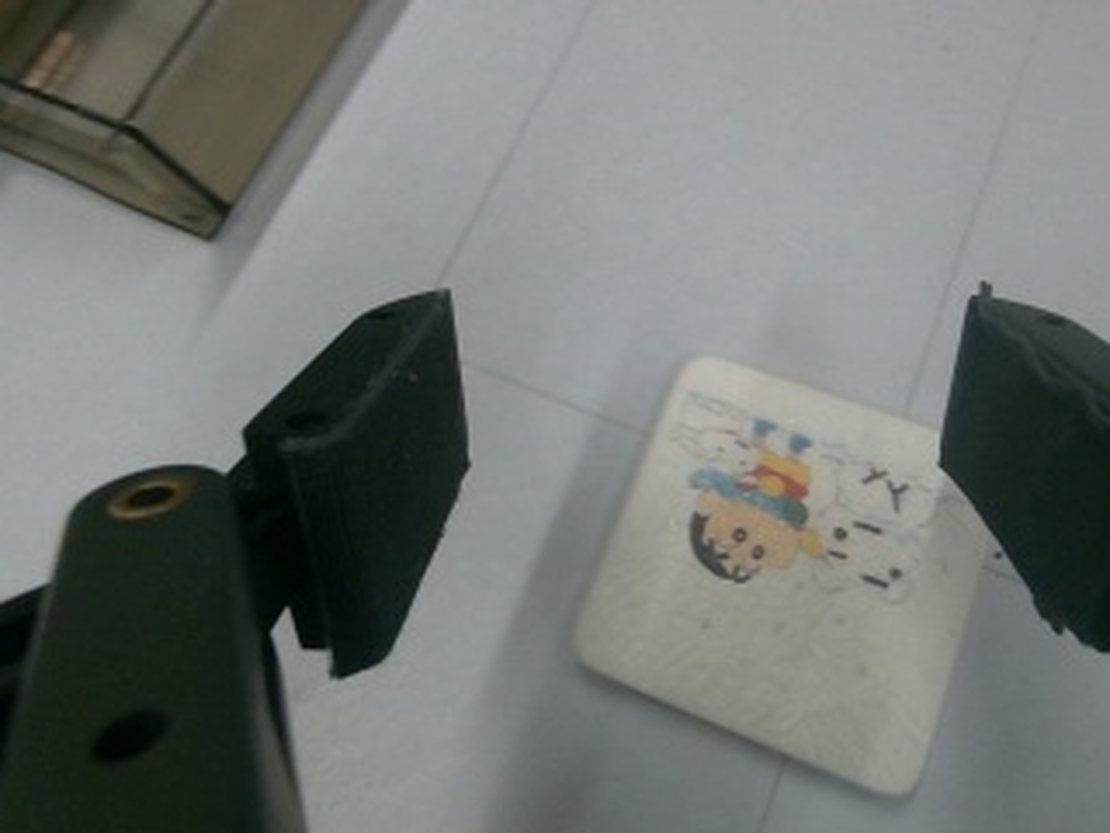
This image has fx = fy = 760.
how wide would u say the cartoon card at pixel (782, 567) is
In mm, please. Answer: 58 mm
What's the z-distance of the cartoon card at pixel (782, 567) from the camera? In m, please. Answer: 0.122 m
